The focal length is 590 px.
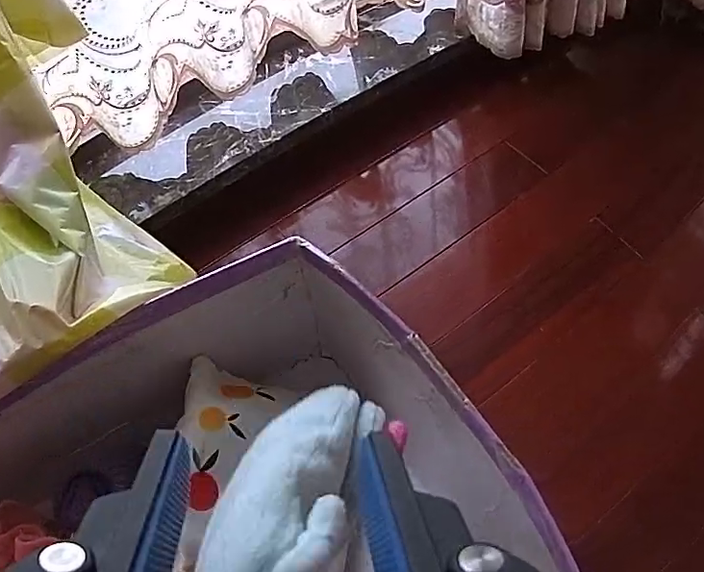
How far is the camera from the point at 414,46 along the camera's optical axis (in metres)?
1.195

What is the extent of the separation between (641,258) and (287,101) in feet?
2.397

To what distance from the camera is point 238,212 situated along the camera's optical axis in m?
1.094

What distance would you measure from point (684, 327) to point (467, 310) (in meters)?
0.374

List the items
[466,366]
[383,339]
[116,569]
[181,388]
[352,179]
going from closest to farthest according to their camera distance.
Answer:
[116,569] < [383,339] < [181,388] < [466,366] < [352,179]

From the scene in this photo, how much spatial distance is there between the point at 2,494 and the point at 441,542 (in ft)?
1.033

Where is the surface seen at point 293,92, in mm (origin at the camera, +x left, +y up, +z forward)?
(111, 389, 1145)

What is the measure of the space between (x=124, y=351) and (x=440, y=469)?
0.560 ft

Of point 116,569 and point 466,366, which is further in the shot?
point 466,366

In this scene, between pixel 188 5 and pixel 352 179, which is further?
pixel 352 179

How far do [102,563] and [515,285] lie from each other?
36.19 inches

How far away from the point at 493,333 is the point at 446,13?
0.757 metres

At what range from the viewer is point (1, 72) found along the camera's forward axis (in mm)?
288

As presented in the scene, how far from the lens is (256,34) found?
1.028 meters

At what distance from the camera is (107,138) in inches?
40.22

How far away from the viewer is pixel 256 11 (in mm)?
1006

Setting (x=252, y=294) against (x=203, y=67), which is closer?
(x=252, y=294)

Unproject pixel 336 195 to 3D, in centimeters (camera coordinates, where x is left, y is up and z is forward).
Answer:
(2.8, 16.7, 109.0)

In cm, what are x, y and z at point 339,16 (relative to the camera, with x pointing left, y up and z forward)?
(1.3, 49.3, 100.9)

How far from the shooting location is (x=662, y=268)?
3.061 ft

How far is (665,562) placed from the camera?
26.61 inches

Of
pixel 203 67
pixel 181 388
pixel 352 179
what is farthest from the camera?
pixel 352 179

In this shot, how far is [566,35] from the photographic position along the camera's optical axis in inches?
44.93
